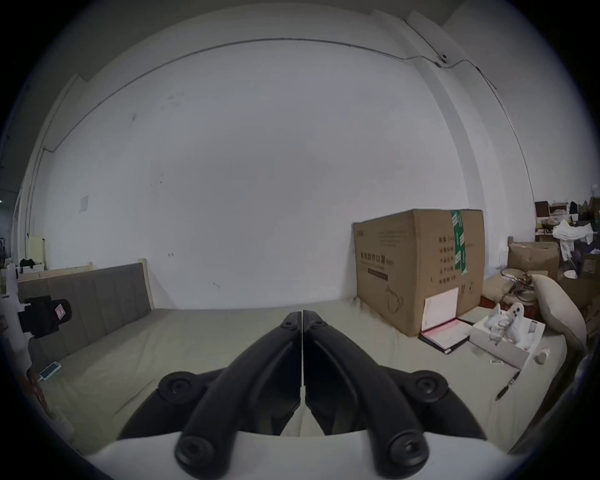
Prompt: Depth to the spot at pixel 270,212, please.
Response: 110.2 cm

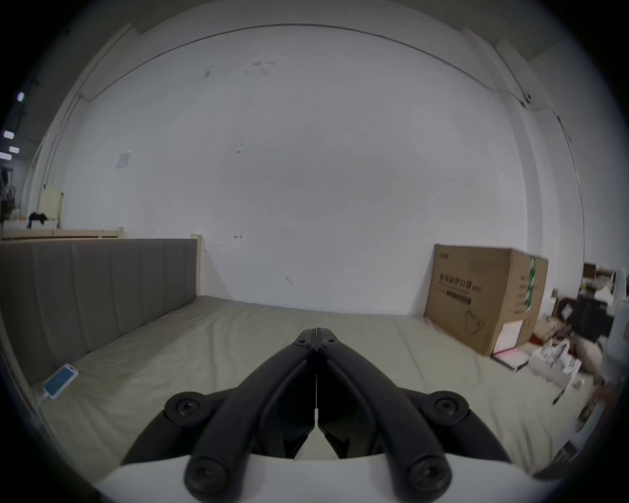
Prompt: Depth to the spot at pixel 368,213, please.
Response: 108.7 cm

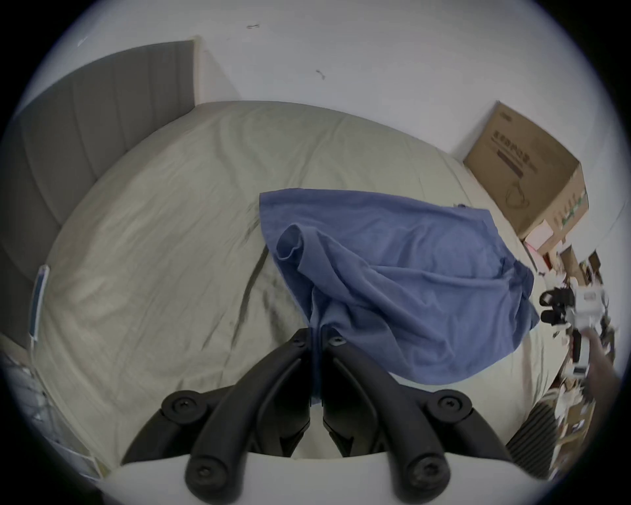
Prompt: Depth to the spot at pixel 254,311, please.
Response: 17.4 cm

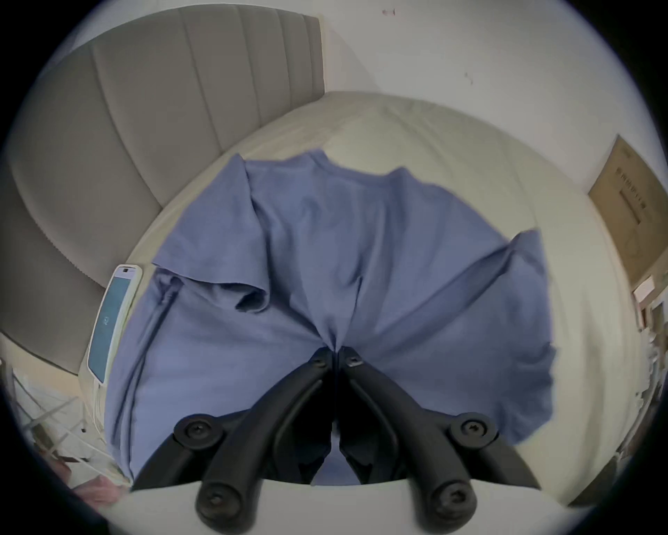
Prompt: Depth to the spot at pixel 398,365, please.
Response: 14.1 cm

